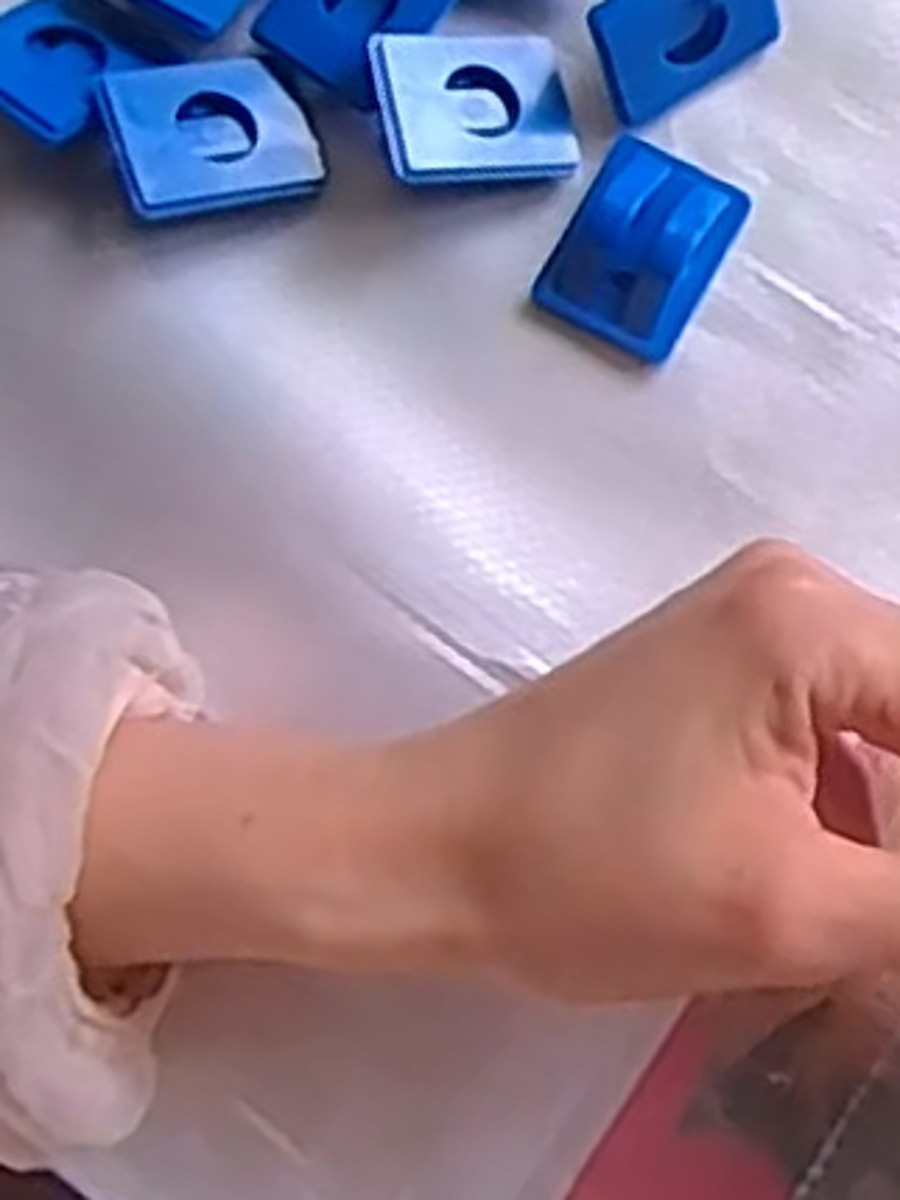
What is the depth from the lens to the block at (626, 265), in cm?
37.5
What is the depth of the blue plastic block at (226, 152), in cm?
37.2
